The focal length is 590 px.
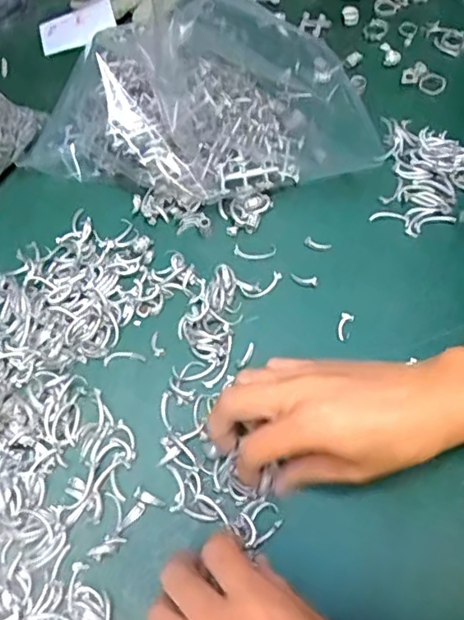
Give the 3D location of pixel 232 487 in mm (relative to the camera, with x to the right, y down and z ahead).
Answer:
(0, 105, 344)

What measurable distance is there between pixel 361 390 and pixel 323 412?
0.078ft

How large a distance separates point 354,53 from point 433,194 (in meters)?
0.166

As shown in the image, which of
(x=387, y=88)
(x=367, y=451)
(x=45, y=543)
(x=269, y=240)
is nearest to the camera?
(x=367, y=451)

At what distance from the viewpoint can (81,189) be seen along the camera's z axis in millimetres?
483

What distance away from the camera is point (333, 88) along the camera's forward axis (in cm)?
42.3

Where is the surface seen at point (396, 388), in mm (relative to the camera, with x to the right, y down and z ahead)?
(84, 40, 296)

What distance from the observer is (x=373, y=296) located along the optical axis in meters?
0.406

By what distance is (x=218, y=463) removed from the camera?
353mm

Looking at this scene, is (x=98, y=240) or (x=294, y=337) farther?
(x=98, y=240)

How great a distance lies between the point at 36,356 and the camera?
0.399 meters

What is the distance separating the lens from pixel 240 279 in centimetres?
42.3

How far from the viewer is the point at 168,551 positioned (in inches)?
13.15

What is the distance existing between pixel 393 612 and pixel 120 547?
157 millimetres

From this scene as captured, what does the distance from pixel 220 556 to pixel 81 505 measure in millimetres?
109

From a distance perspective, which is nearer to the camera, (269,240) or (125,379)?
(125,379)

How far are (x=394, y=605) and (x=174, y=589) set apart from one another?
124mm

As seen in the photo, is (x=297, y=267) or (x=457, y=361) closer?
(x=457, y=361)

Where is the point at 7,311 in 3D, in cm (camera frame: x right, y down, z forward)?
(-15.8, 0.1, 42.2)

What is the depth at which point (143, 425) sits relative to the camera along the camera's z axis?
0.370 m

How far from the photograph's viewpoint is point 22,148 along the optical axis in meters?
0.500

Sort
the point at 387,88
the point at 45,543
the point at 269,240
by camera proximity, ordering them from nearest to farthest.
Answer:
the point at 45,543
the point at 269,240
the point at 387,88

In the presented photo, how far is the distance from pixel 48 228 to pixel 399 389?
303mm
